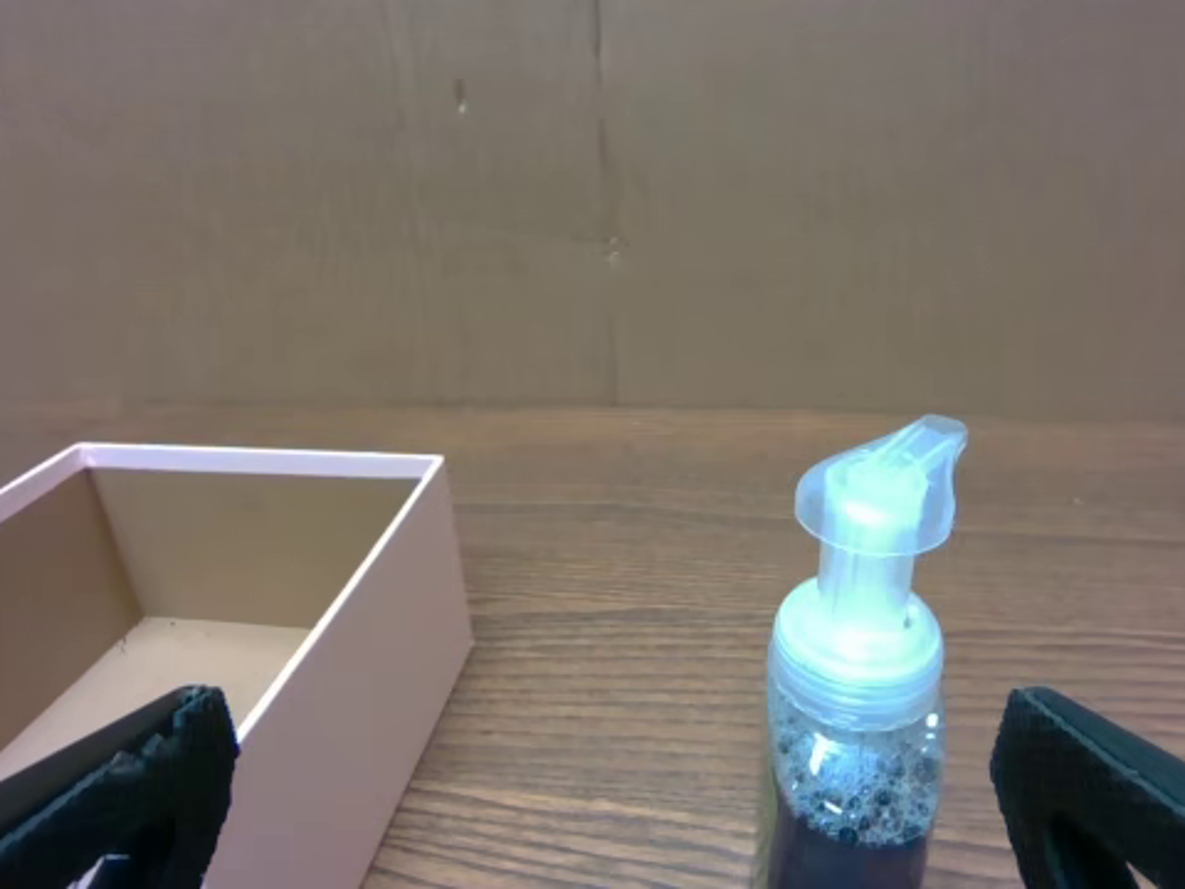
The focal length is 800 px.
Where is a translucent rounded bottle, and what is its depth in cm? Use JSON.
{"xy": [852, 774], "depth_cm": 18.5}
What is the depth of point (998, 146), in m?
0.52
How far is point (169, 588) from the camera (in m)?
0.41
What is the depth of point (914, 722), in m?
0.19
